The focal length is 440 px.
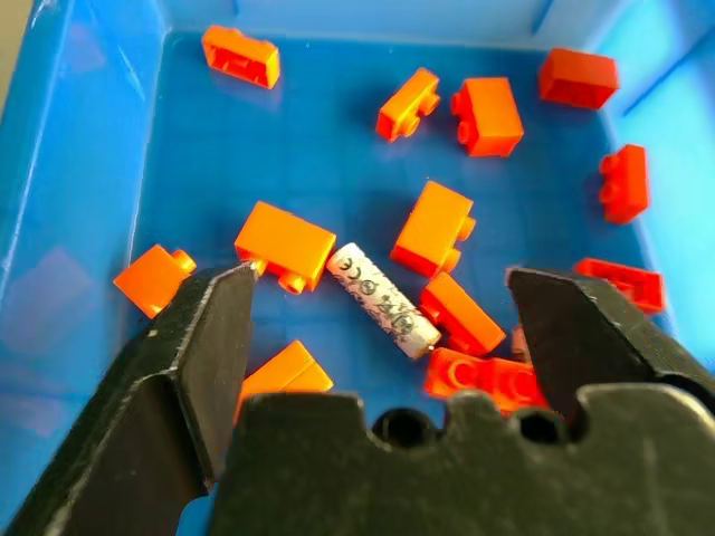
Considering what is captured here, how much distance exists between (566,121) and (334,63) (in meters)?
0.111

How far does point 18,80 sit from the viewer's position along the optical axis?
0.357 feet

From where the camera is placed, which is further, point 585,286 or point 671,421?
point 585,286

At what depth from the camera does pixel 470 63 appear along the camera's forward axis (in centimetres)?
21.2

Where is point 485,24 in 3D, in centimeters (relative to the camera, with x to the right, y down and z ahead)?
(6.3, -11.6, 20.7)

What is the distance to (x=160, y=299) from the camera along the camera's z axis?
0.458ft

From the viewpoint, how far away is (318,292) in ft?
0.535

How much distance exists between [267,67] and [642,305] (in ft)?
0.565

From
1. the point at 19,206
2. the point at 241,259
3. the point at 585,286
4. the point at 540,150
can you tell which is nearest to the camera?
the point at 585,286

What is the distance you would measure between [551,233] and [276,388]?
4.92 inches

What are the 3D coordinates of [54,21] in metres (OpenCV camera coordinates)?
(-0.080, -0.066, 0.117)

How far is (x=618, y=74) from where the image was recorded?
200 millimetres

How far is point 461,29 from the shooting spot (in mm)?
208

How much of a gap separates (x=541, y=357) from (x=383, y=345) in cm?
7.4

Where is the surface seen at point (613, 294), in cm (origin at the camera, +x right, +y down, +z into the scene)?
(4.4, 0.4, 7.3)

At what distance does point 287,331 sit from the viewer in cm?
15.6

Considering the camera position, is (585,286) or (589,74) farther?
(589,74)

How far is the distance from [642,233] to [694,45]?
0.239 ft

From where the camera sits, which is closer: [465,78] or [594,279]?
[594,279]

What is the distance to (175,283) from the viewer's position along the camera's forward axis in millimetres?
142

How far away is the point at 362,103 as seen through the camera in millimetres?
195

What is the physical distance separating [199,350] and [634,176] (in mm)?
184

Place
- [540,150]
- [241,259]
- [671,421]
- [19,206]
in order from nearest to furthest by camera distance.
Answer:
[671,421]
[19,206]
[241,259]
[540,150]
